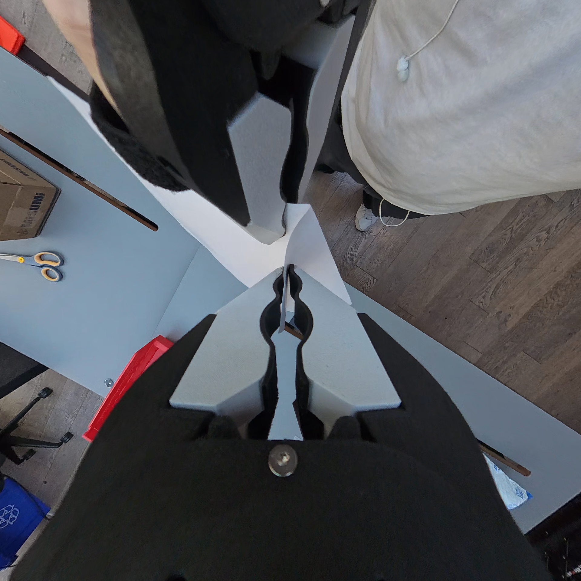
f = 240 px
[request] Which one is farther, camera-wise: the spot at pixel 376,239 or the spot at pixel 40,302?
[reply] the spot at pixel 376,239
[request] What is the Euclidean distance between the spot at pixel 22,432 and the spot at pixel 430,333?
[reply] 9.9 feet
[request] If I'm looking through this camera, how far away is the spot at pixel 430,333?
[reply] 4.9 feet
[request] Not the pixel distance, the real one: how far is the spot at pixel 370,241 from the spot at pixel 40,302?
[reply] 4.5 feet
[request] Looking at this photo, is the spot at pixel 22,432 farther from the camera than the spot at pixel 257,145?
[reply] yep
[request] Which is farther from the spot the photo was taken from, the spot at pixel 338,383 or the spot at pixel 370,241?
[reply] the spot at pixel 370,241
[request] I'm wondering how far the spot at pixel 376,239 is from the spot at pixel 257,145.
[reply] 4.6 feet
